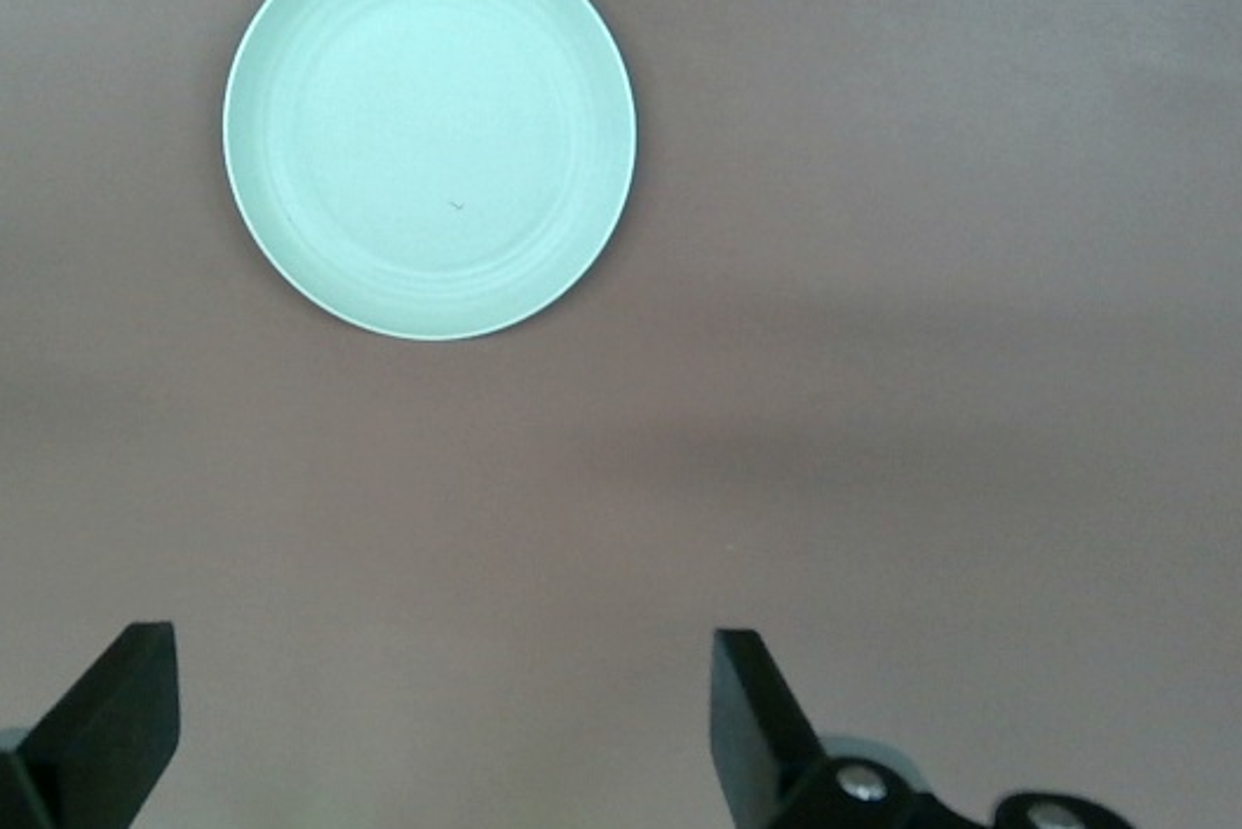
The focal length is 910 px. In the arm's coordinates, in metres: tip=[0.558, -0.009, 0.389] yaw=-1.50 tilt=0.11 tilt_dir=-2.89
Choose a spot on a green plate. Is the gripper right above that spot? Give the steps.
Green plate: pixel (428, 127)
Where the gripper would land: (474, 276)
Gap right in the image ≈ -0.024 m
Gap up in the image ≈ 0.086 m
Image right, in the arm's axes = (cos(yaw), sin(yaw)) = (cos(-1.50), sin(-1.50)) = (0.071, -0.997)
Image up, in the arm's axes = (-sin(yaw), cos(yaw)) = (0.997, 0.071)
Move = gap right × image right + gap up × image up = -0.024 × (0.071, -0.997) + 0.086 × (0.997, 0.071) = (0.084, 0.030) m
New position = tip + move = (0.558, -0.009) + (0.084, 0.030) = (0.642, 0.021) m
Length of the move = √(0.084² + 0.030²) = 0.089 m
Lined up (within 0.02 m)? 0.089 ≥ 0.02, so no
